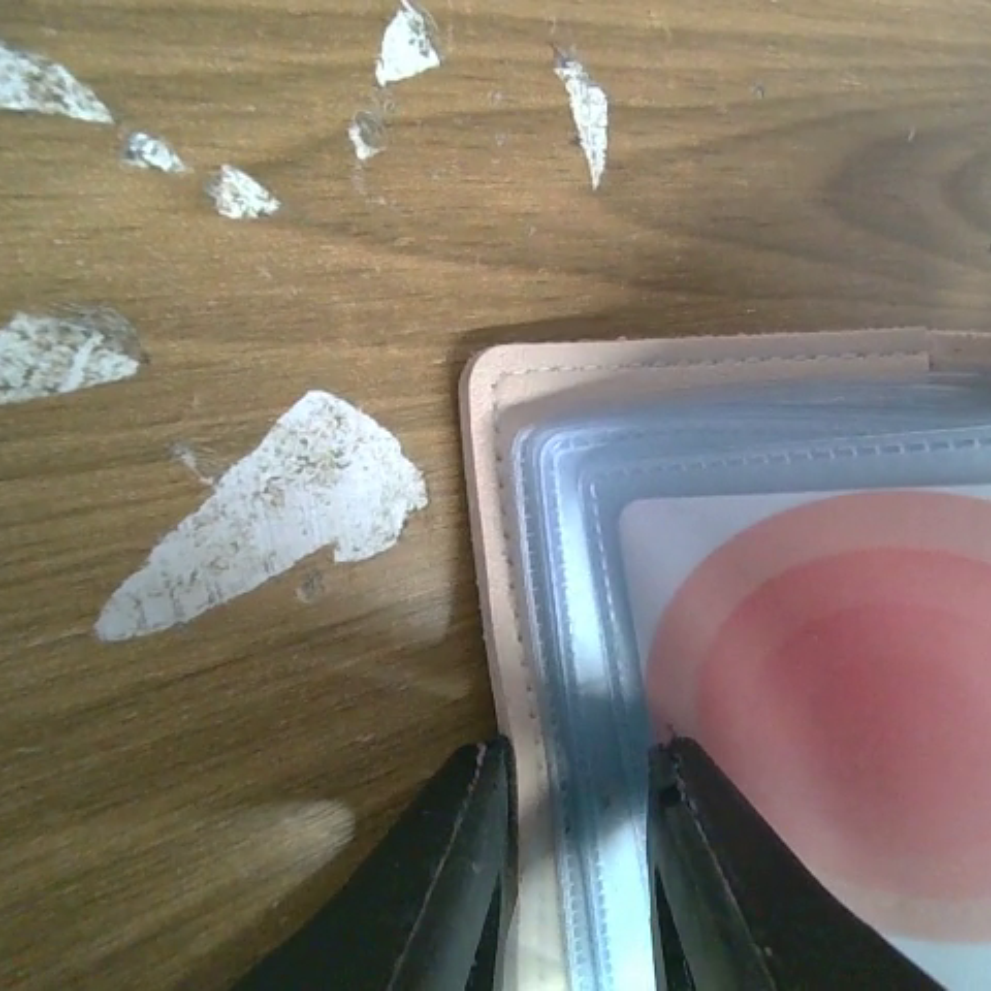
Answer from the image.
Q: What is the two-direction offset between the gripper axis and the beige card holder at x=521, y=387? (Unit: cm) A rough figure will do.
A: left: 1, up: 4
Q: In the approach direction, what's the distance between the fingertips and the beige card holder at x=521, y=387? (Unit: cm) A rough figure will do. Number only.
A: 2
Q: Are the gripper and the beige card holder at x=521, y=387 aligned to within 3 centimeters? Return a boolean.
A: False
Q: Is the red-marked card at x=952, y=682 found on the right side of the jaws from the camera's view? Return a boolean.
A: True
